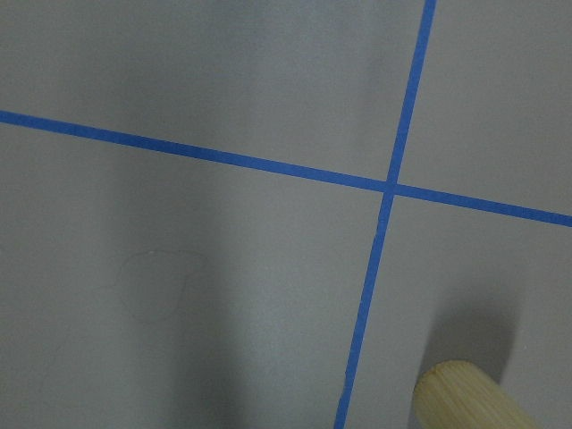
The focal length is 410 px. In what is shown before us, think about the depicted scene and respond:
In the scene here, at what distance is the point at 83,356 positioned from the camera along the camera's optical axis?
15.02 inches

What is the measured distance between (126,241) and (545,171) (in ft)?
1.27

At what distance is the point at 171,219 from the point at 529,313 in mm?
350

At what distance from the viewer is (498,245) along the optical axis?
0.39m

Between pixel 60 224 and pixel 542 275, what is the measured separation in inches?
17.63

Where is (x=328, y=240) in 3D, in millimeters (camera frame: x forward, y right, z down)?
(379, 38, 25)

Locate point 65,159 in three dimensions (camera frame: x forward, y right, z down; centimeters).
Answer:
(36.0, -19.3, -4.7)

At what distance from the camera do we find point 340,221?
0.38m

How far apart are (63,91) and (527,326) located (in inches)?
18.74

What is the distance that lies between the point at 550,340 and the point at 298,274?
256mm

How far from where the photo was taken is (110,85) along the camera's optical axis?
0.35m

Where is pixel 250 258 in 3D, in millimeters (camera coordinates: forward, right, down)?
(378, -33, 42)

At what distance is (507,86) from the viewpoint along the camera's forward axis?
0.37 m

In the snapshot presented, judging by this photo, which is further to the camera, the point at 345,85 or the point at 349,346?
the point at 349,346

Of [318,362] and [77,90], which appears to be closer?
[77,90]

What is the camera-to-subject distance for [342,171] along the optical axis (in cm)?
37.1

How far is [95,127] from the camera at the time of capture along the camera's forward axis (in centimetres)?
35.8

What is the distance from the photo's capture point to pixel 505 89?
14.50 inches

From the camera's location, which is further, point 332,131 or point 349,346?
point 349,346

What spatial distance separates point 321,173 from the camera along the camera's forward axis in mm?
371

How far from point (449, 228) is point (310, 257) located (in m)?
0.13
